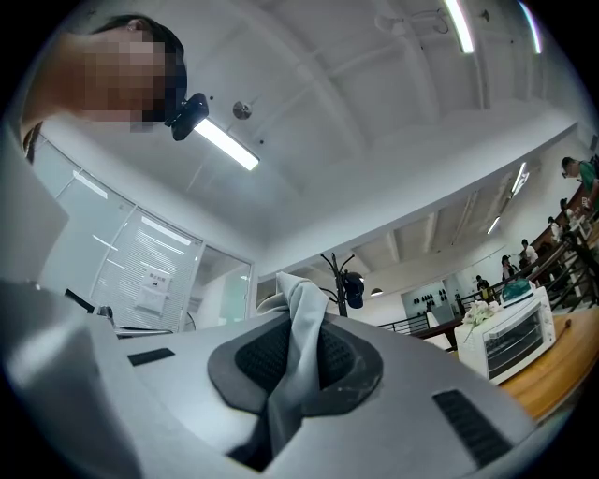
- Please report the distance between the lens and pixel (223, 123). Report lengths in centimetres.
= 159.0
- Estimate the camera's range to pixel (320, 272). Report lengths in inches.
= 205.3
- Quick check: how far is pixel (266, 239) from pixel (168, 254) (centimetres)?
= 177.5
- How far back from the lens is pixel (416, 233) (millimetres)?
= 3913
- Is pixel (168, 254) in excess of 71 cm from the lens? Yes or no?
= yes
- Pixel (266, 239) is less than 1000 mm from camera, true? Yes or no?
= no
